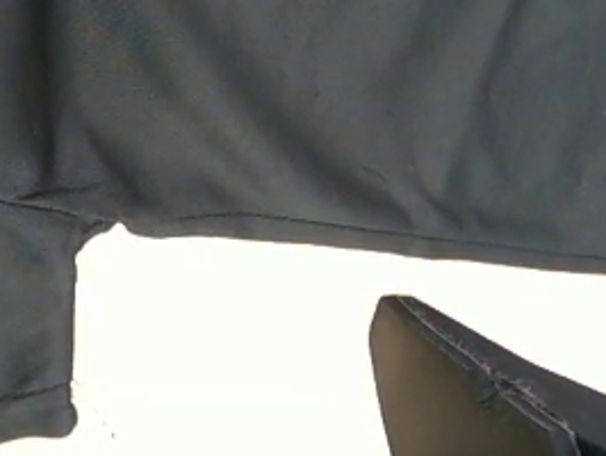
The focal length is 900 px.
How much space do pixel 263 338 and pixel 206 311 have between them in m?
0.02

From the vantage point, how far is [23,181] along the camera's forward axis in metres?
0.22

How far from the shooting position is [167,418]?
0.913 feet

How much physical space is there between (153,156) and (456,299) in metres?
0.13

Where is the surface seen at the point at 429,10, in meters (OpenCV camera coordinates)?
(0.034, -0.060, 0.251)

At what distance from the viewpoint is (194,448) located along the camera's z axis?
0.29 metres

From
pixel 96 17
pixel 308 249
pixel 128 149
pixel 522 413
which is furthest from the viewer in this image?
pixel 308 249

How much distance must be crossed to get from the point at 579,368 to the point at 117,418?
0.618 feet

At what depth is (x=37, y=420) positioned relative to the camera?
10.01 inches

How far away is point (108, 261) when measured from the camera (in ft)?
0.79

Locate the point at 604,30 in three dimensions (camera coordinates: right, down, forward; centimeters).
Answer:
(9.0, -6.0, 28.6)

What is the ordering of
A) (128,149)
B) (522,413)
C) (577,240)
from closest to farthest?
(522,413), (128,149), (577,240)

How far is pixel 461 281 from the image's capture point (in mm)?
311

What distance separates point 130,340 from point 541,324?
0.521ft

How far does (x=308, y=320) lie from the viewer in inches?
11.26

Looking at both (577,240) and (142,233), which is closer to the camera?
(142,233)

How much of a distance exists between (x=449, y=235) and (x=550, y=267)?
0.167 feet

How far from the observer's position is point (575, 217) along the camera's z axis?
32.1 centimetres

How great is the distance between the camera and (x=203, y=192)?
0.24m

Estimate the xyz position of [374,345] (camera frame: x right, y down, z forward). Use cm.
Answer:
(1.1, 1.9, 15.2)

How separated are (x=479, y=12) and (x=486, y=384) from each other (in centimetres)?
17.3

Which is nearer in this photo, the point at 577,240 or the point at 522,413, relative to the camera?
the point at 522,413

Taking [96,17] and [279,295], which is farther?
[279,295]
